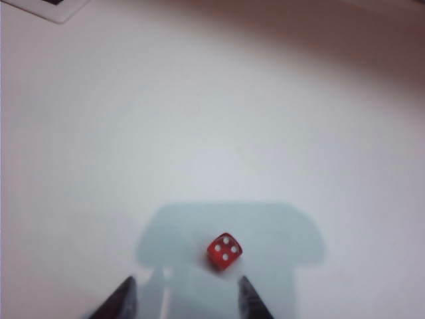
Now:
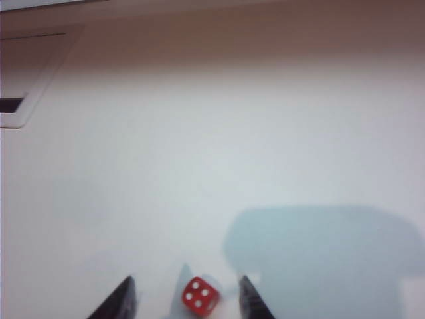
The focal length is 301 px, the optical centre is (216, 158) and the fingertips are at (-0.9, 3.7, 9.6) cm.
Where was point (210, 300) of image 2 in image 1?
[236, 257]
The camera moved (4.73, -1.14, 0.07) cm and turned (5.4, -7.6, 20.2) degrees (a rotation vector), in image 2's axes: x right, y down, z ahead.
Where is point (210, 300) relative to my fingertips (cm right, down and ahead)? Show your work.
In image 1: (236, 257)
Lens distortion: small
Corrected for the turn = (236, 257) rotated by (-5.4, 7.6, -20.2) degrees = (318, 271)
Parallax in x = 318 − 210 = 108 px
Pixels from centre = 318 − 216 = 102 px
Depth = (focal length × move right − pixels from centre × move ahead) ÷ parallax = (301 × 4.73 − 102 × 0.07) ÷ 108 = (1423.73 − 7.14) ÷ 108 = 1416.59 ÷ 108 = 13.1 cm
Right of the camera = (x − centre x) × depth ÷ focal length = (210 − 216) × 13.1 ÷ 301 = -0.3 cm
Down from the camera = (y − centre y) × depth ÷ focal length = (300 − 158) × 13.1 ÷ 301 = 6.2 cm
From the fingertips = (right, down, depth) − fingertips = (-0.3, 6.2, 13.1) − (-0.9, 3.7, 9.6) = (0.6, 2.5, 3.5) cm
Would closing now pinch that exact spot? no
